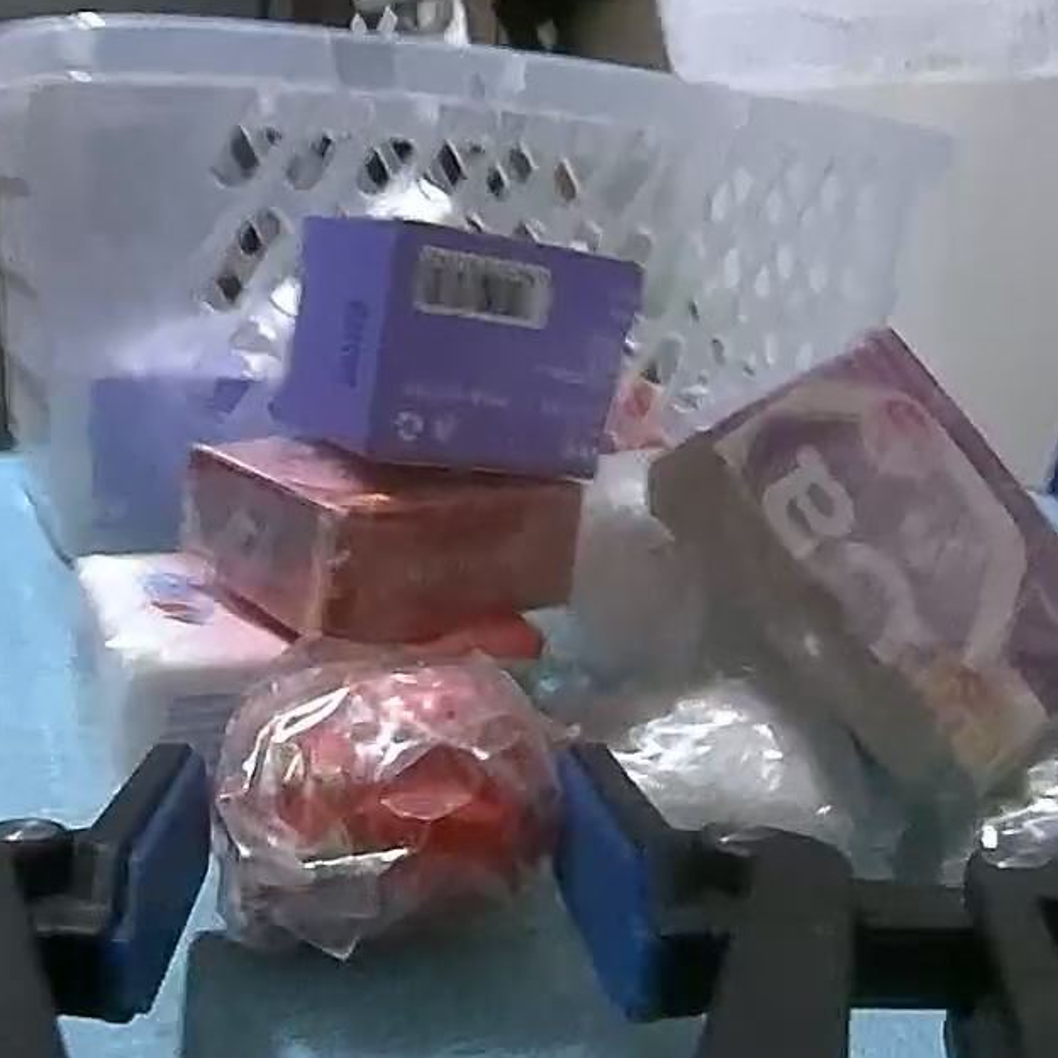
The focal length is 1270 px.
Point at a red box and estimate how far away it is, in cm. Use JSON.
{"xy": [378, 541], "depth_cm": 19.5}
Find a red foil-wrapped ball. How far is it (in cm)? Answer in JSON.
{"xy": [387, 804], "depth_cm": 13.1}
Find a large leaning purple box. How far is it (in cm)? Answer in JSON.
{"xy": [887, 558], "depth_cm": 17.6}
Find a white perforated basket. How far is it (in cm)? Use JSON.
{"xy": [718, 202], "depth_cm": 31.1}
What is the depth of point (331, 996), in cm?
15.3
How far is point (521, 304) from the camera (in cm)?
20.7
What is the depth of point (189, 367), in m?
0.28
